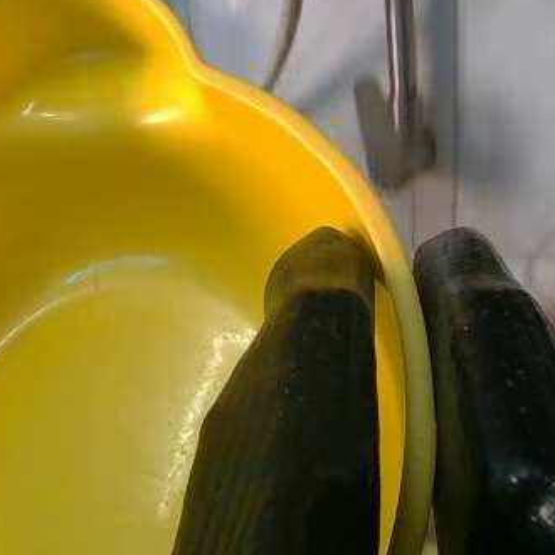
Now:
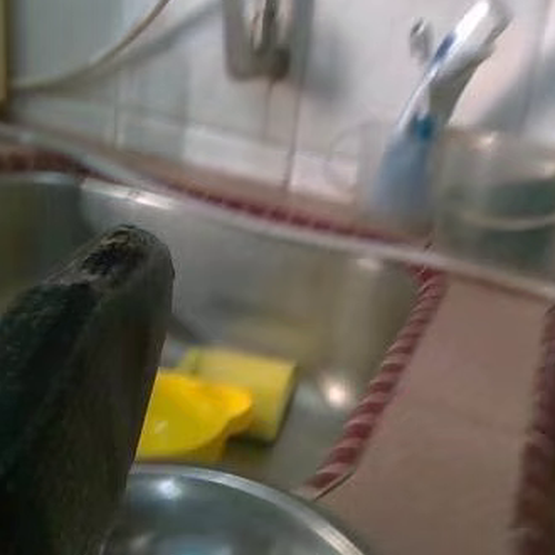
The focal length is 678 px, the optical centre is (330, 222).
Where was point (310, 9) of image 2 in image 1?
[454, 73]
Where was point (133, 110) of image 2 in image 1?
hidden
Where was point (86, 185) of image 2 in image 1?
hidden
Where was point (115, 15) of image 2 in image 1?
hidden
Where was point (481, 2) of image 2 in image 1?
out of view
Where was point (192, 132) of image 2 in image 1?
hidden
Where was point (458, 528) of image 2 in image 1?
out of view
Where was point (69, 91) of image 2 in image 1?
hidden
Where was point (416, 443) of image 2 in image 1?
out of view
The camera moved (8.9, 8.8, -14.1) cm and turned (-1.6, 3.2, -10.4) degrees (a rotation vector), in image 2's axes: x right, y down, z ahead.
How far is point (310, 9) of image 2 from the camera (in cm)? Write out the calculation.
Match in image 1: (454, 73)
Lens distortion: small
Without the rotation = (454, 73) rotated by (1.6, -3.2, 10.4) degrees = (442, 76)
Parallax in x = 442 - 310 = 132 px
Pixels from centre = 442 - 330 = 112 px
Depth = (focal length * move right - pixels from centre * move ahead) / parallax = (678 * 8.9 - 112 * (-14.1)) / 132 = (6034.2 - (-1579.2)) / 132 = 7613.4 / 132 = 57.7 cm
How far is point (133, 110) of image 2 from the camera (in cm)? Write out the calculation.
Match in image 1: hidden, so can't triangulate
Depth ≈ 65.7 cm
